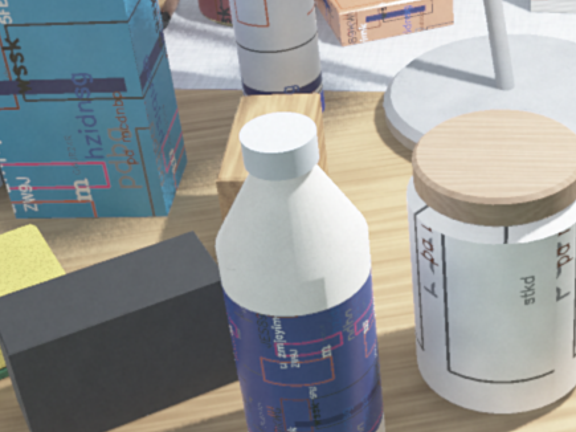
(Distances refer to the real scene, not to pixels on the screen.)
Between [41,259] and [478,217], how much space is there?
253 millimetres

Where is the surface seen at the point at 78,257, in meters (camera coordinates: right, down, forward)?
(-0.120, 0.024, 0.717)

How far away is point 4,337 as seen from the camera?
0.56 m

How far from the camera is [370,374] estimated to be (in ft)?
1.75

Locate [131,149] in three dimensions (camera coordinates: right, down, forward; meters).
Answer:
(-0.090, -0.038, 0.716)

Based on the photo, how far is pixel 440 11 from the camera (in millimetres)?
899

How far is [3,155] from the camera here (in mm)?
731

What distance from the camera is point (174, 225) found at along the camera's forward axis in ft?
2.40

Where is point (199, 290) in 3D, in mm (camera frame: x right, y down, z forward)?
(-41, 35, 576)

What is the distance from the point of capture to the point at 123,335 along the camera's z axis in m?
0.57

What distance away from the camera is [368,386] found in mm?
535

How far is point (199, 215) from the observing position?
0.74m

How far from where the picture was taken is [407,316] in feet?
2.10
